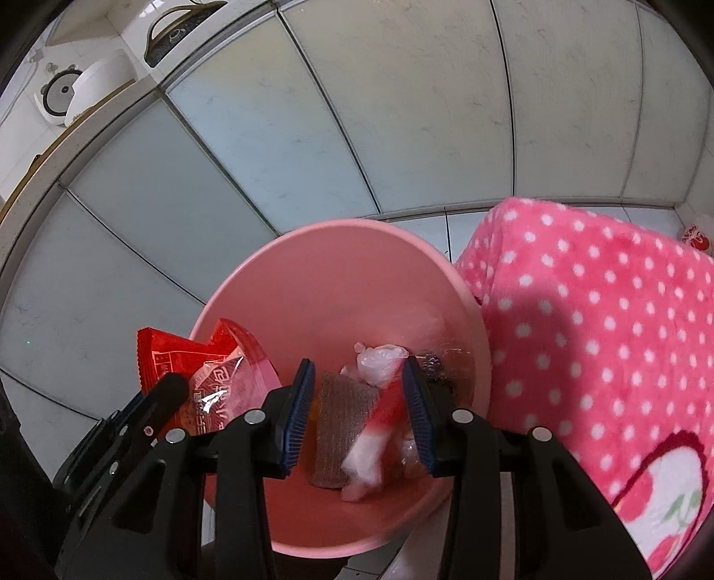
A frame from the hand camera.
Please compute the straight-line distance between the point at <530, 387> and the pink bin at <313, 276>. Answer in cm. Leave out the unit. 19
Taking the pink bin at <313, 276> as the reference, how far behind it is the point at <192, 129> in depth? Answer in cm. Leave out the unit. 31
Give me the range from the camera to the point at <352, 212>. Answer in cm. Leave out the unit. 81
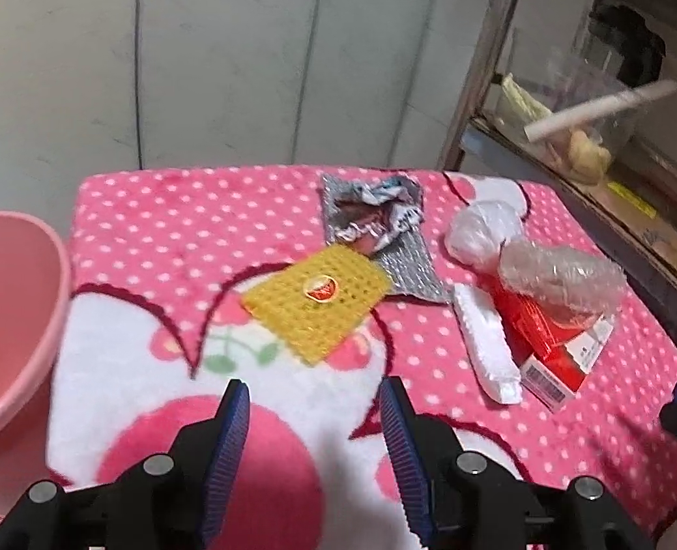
Please compute the straight-line distance between the pink dotted cloth at <204, 211> and the point at <221, 315>. Answer in cm. Leave out the unit. 10
Taking the pink dotted cloth at <204, 211> as the reference, how far behind it is the point at <221, 131> in depth? Answer in cm. Leave out the unit. 54
Give me the range from the camera to the crumpled foil wrapper at <373, 217>. Answer in cm. Leave out the unit. 27
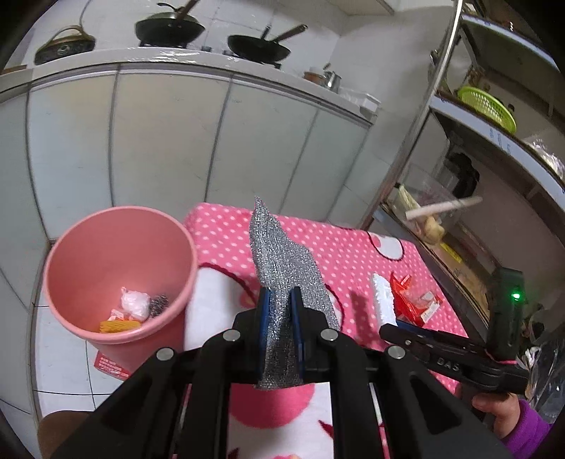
Please compute the straight-line distance between the point at <416, 106> and the pink-dotted bench at <353, 247>. Answer in cm. Leave out the unit. 90
Give me the range from the camera to the point at <420, 231>. Answer in cm. Leave out the unit. 52
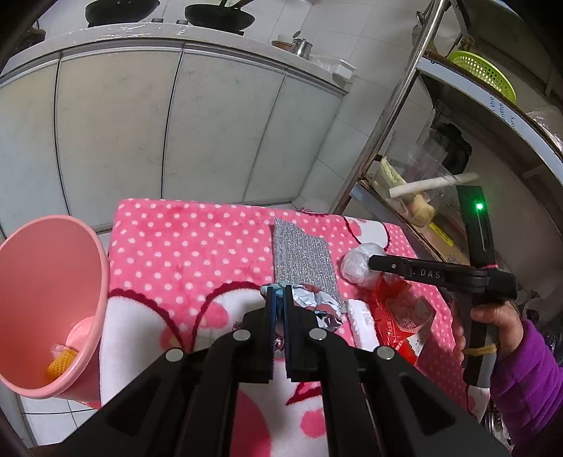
Please compute the straight-line distance between the metal shelf rack at <387, 123> and the white foam strip at <362, 320>. Answer in cm. Leave out the unit. 45
Give me the range from the camera to the crumpled foil wrapper at <317, 302>. Answer in cm. Leave out the unit. 15
